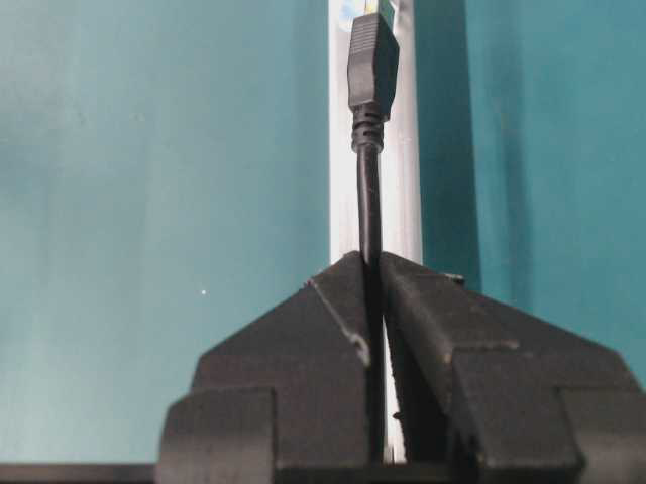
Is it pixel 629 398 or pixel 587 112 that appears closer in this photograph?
pixel 629 398

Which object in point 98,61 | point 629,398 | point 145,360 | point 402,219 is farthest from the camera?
point 98,61

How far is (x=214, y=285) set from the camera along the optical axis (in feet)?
0.786

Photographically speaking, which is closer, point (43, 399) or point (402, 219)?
point (402, 219)

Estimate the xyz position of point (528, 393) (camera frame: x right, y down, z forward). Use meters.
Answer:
(0.024, 0.016, 0.074)

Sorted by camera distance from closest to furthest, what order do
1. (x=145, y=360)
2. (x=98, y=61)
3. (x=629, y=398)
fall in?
(x=629, y=398)
(x=145, y=360)
(x=98, y=61)

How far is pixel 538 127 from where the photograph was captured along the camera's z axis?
239 mm

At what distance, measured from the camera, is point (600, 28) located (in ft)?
0.804

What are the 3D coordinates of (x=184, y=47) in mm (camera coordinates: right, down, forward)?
(-54, -82, 263)

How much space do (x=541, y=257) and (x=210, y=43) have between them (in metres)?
0.152

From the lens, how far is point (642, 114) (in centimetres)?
23.6

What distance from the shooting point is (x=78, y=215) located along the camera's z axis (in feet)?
0.826

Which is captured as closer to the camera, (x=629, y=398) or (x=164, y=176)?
(x=629, y=398)

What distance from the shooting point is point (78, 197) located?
0.832ft

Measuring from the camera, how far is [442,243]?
234 mm

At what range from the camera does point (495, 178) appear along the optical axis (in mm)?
237

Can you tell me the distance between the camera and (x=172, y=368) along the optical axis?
23.4 centimetres

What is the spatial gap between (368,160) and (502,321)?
7.1 cm

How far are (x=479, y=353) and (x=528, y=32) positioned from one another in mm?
200

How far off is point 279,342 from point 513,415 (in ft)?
0.101

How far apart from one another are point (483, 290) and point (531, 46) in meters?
0.095

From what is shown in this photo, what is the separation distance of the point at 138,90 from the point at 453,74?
0.123 metres

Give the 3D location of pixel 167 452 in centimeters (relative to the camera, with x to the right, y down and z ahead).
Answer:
(-1.5, 2.0, 6.6)
